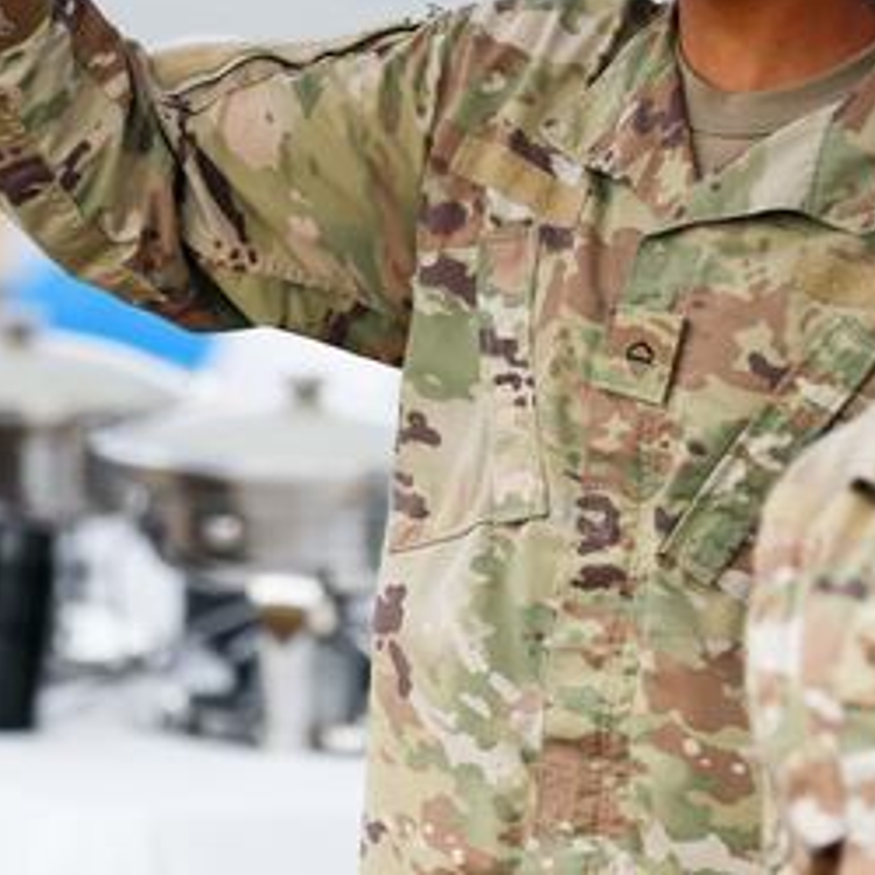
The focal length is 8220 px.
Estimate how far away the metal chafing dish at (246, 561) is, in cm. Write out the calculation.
Opposite edges: (296, 376), (296, 752)
Physical size ~ 35.0 cm
Size in the image = 752 - 376 = 376 px
Depth = focal length * physical size / size in the image = 8220 * 35.0 / 376 = 765.2 cm
